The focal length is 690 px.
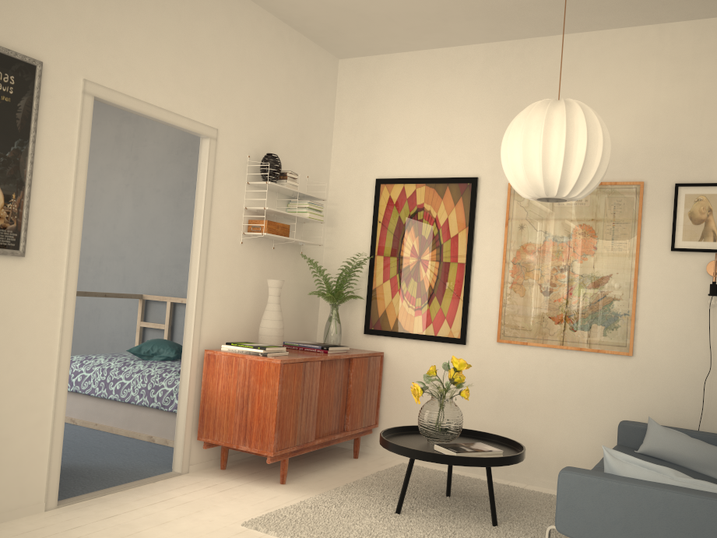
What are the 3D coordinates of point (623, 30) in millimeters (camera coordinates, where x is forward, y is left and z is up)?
(4287, -1644, 1479)

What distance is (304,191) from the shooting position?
4966mm

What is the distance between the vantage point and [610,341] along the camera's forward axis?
4.17 m

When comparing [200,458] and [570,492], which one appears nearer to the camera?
[570,492]

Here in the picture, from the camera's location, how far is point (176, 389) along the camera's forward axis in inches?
183

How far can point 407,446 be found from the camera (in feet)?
11.7

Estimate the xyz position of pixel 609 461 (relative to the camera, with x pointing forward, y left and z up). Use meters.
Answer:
(2.59, -0.95, -0.73)

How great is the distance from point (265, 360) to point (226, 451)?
2.39ft

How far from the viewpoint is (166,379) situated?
4.74 meters

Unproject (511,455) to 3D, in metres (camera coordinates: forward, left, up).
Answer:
(3.54, -0.79, -0.96)

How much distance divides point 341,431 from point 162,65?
2.47 metres

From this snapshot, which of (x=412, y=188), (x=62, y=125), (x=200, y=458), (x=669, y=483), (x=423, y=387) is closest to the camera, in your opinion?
(x=669, y=483)

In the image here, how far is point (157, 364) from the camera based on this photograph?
4.96 metres

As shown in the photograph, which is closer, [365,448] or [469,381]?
[469,381]

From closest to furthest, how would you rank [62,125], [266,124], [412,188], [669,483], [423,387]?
1. [669,483]
2. [62,125]
3. [423,387]
4. [266,124]
5. [412,188]

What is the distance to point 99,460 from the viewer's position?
4160mm

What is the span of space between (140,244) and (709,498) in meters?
5.05

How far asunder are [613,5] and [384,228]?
2.03 metres

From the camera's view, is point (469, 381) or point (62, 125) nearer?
point (62, 125)

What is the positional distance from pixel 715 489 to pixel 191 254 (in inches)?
114

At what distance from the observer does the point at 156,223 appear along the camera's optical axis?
6087mm

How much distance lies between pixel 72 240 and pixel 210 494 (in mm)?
1496

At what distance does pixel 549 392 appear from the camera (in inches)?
171
